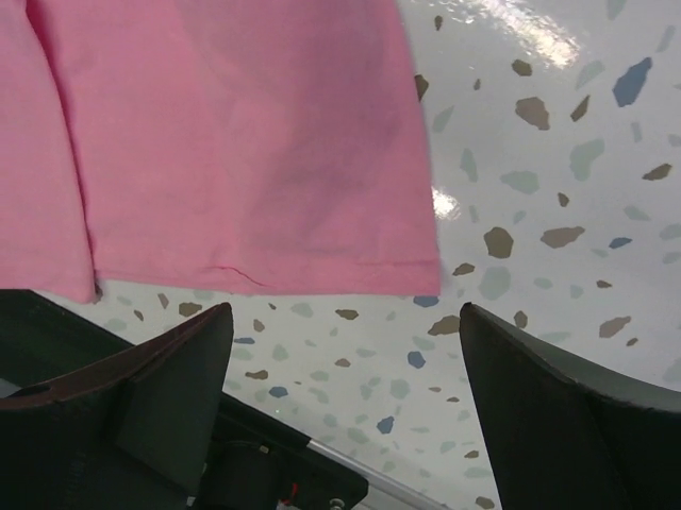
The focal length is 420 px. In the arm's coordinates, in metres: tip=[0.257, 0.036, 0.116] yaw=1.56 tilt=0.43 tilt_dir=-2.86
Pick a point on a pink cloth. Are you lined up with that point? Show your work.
Pink cloth: pixel (239, 138)
Where the gripper would land: (371, 208)
Error right in the image ~ -0.075 m
Error up in the image ~ 0.039 m
Image right, in the arm's axes = (cos(yaw), sin(yaw)) = (cos(1.56), sin(1.56)) = (0.011, 1.000)
Image up, in the arm's axes = (-sin(yaw), cos(yaw)) = (-1.000, 0.011)
Move = error right * image right + error up * image up = -0.075 * (0.011, 1.000) + 0.039 * (-1.000, 0.011) = (-0.040, -0.075) m
New position = tip + move = (0.257, 0.036) + (-0.040, -0.075) = (0.217, -0.039) m
Length of the move = sqrt((-0.040)**2 + (-0.075)**2) = 0.085 m
Lined up (within 0.02 m)? 0.085 >= 0.02, so no
